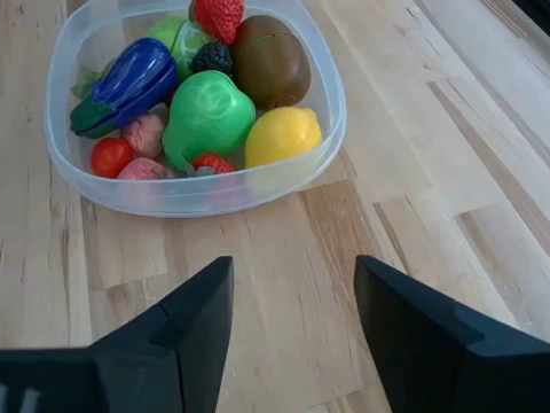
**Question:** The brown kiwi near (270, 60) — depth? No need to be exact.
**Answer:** The distance between the lens and the brown kiwi near (270, 60) is 227 mm.

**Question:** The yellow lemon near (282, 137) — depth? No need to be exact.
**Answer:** The distance between the lens and the yellow lemon near (282, 137) is 206 mm.

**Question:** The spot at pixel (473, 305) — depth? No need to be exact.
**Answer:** The distance between the lens and the spot at pixel (473, 305) is 210 mm.

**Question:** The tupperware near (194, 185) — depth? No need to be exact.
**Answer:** The distance between the lens and the tupperware near (194, 185) is 197 mm.

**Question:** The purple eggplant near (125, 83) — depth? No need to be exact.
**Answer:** The distance between the lens and the purple eggplant near (125, 83) is 204 mm.

